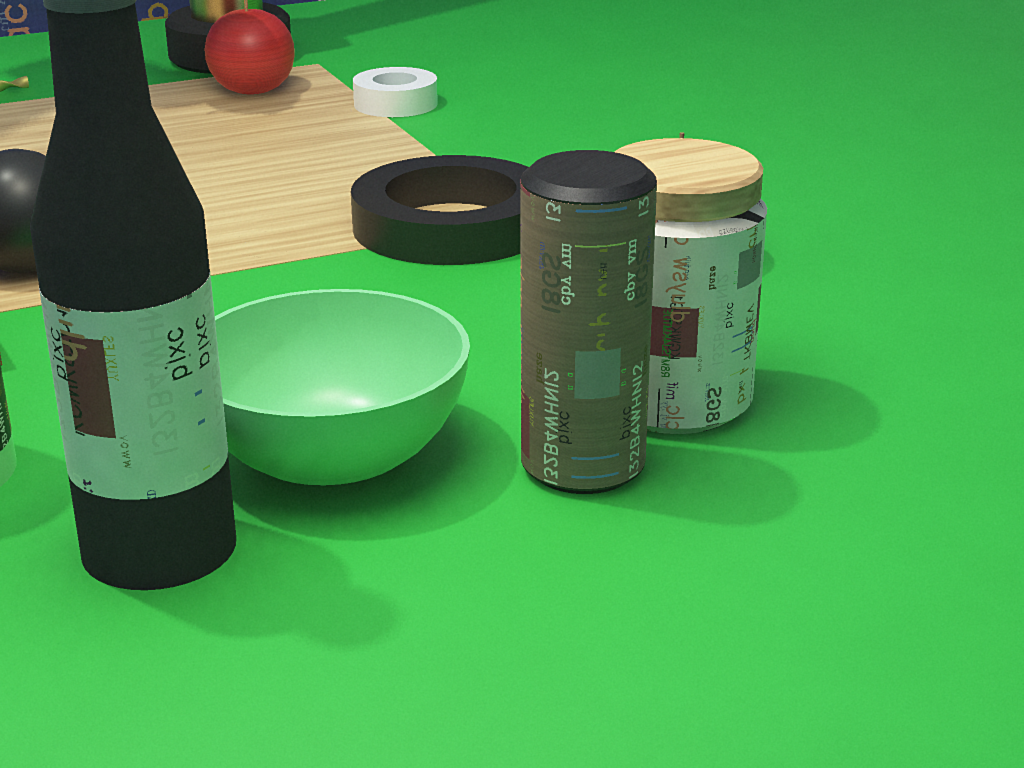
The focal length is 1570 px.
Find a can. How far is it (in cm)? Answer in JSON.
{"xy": [586, 318], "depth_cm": 60.9}
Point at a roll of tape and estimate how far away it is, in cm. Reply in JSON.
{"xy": [395, 91], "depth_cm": 109.4}
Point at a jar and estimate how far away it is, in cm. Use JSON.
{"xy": [703, 281], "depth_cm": 65.6}
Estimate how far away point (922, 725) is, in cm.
51.9
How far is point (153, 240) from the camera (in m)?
0.531
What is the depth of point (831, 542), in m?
0.617
